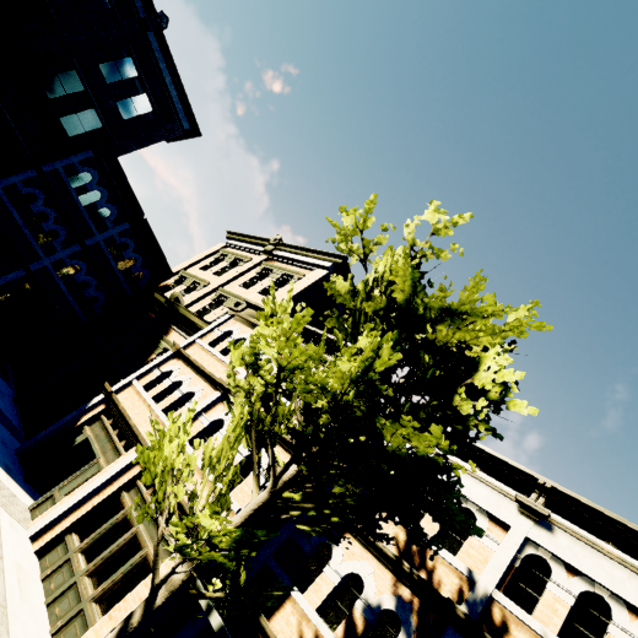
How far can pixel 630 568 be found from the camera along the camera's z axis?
8.04 m

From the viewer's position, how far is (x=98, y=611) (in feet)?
27.1

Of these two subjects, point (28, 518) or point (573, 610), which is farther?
point (28, 518)

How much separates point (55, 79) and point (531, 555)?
25.8 meters

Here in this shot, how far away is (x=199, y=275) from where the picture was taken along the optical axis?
919 inches

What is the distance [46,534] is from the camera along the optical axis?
32.3 ft

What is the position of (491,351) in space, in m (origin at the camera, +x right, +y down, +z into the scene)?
(2.63, 0.48, 6.27)

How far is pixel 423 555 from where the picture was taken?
9.15m

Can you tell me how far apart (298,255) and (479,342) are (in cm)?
1538

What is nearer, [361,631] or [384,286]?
[384,286]

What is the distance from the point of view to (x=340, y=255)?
19.3m

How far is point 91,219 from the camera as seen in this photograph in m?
20.1

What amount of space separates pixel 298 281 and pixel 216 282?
5.28 m

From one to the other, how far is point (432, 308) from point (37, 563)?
10.9m

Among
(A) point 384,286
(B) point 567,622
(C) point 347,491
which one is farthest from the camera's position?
(B) point 567,622

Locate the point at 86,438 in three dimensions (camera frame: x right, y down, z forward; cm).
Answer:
(-771, 394, 1275)

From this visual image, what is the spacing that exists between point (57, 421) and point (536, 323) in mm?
16120

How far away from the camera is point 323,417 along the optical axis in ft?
20.5

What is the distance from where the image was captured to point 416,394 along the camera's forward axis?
703 centimetres

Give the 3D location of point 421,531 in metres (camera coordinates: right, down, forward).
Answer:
(1.49, 3.13, 6.10)

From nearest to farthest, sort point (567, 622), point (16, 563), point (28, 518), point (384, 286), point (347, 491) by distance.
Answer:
point (347, 491) < point (384, 286) < point (567, 622) < point (16, 563) < point (28, 518)

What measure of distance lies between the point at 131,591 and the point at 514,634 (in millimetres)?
7448

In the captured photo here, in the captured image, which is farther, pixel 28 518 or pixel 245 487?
pixel 28 518
